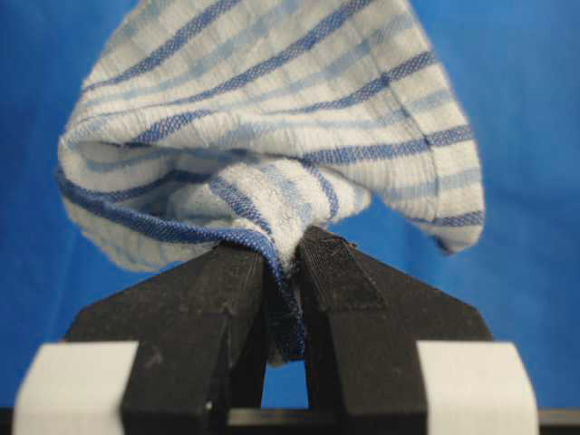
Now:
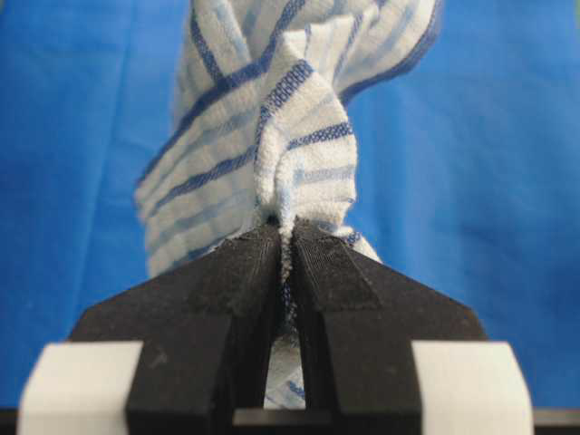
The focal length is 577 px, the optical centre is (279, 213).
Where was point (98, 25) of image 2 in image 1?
out of view
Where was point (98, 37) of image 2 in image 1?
out of view
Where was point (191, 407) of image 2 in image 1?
on the gripper
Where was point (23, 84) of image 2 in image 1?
[24, 35]
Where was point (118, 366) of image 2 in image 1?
on the gripper
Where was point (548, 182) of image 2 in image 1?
out of view
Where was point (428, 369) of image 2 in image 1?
on the gripper
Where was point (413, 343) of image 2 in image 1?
on the gripper
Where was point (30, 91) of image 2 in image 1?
[32, 42]
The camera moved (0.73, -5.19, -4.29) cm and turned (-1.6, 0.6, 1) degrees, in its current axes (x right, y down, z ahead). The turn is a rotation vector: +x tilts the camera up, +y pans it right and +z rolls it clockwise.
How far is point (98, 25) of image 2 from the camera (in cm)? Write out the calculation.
In image 1: out of view, so can't triangulate
Estimated depth: about 62.1 cm
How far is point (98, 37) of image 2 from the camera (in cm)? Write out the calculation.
In image 1: out of view, so can't triangulate
Estimated depth: about 61.7 cm
